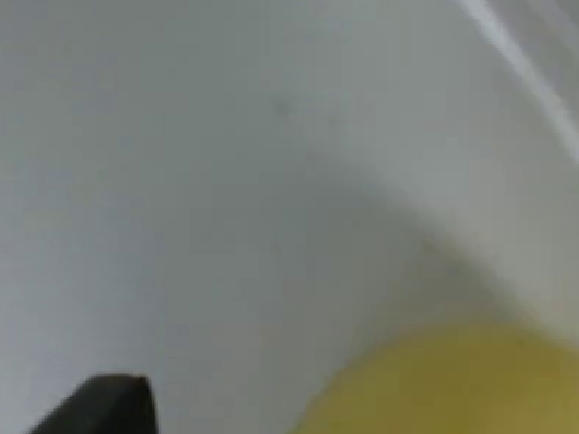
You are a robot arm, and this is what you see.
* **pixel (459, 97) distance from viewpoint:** 18.8 centimetres.
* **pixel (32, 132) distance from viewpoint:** 20.4 centimetres.
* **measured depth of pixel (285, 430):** 19.7 centimetres.
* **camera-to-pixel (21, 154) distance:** 20.4 centimetres.
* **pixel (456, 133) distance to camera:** 18.9 centimetres.
